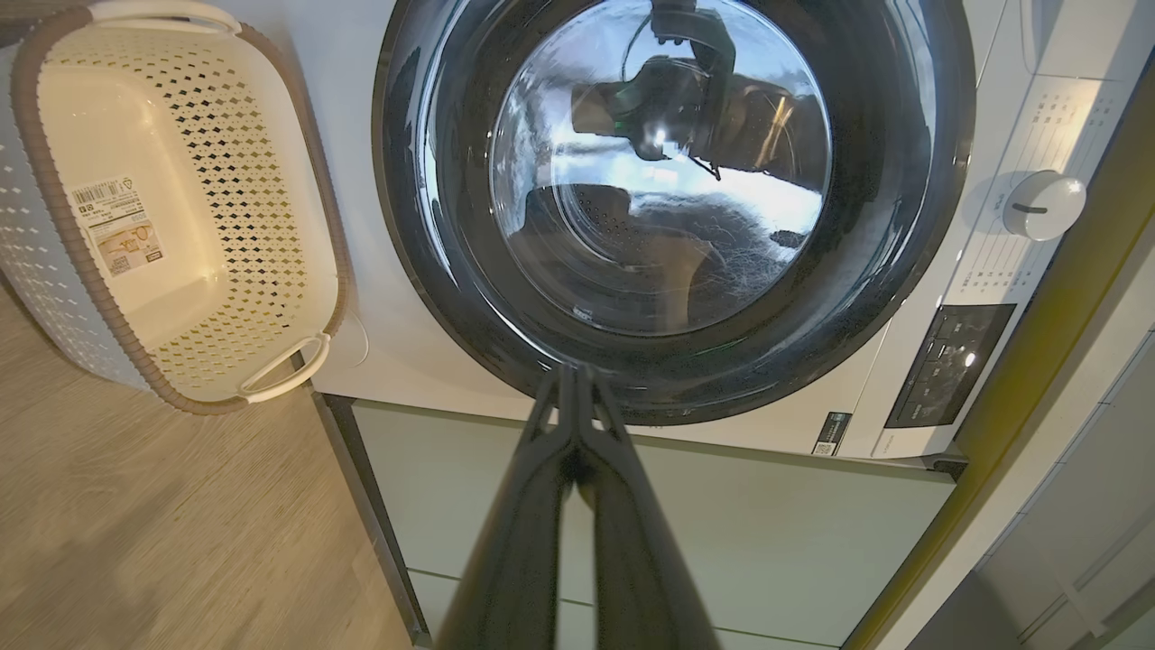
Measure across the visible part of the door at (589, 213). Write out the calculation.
True span: about 48.6 cm
Edge pixels: (383, 213), (954, 213)
Apparent span = 954 - 383 = 571 px
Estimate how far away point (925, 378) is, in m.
0.424
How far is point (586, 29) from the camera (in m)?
0.357
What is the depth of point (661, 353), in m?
0.448
